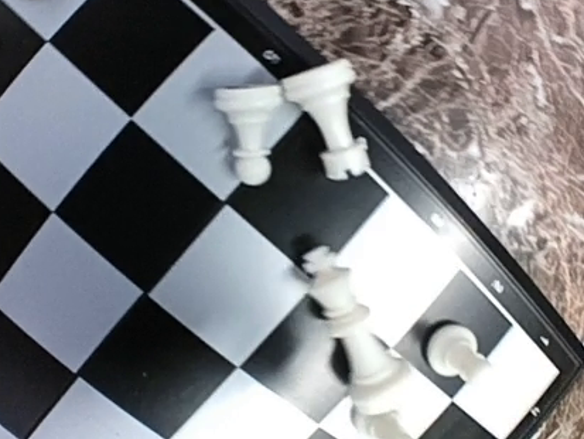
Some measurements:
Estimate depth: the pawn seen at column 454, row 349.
13.2 cm
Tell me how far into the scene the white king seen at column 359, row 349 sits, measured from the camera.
12.9 cm
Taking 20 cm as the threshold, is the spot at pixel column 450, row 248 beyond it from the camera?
no
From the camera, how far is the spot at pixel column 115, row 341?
12.2 cm
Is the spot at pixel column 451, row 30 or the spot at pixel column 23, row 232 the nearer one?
the spot at pixel column 23, row 232
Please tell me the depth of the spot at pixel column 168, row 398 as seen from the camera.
12.6 cm
